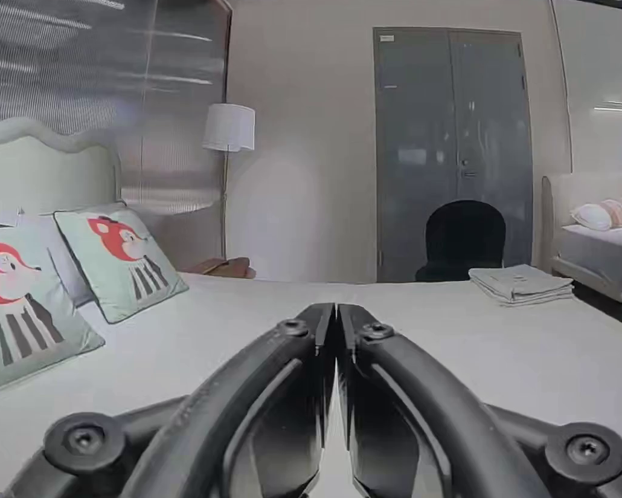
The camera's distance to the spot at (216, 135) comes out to 2.2 m.
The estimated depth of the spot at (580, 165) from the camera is 2.5 m.
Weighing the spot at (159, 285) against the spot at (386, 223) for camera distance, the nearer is the spot at (159, 285).
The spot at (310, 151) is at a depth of 2.8 m.
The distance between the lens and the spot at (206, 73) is 2.5 m.
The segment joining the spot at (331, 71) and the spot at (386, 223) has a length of 1.4 m.
